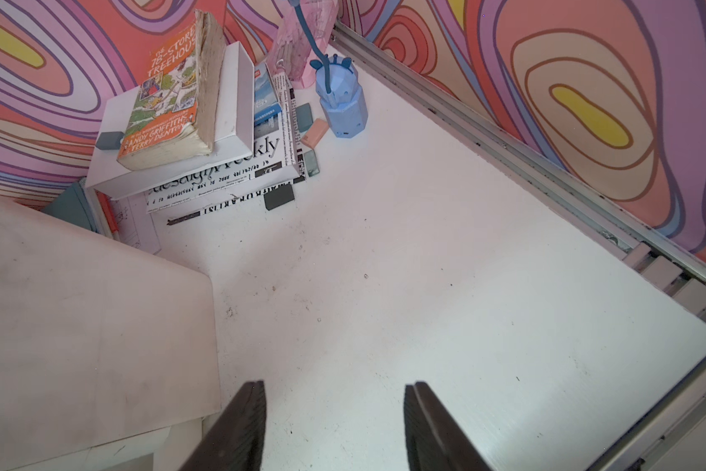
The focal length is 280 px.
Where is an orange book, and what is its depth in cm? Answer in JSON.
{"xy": [173, 117], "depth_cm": 35.6}
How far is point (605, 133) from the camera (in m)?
0.297
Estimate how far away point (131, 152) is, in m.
0.359
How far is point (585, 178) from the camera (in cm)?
35.6
